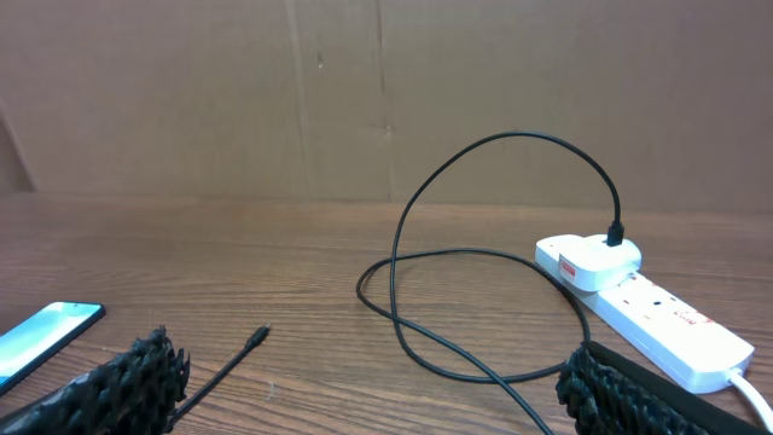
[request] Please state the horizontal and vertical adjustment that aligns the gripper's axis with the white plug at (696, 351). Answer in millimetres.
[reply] 236mm to the right; 144mm down.
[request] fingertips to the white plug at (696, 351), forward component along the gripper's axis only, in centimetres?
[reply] Approximately 15.5cm.
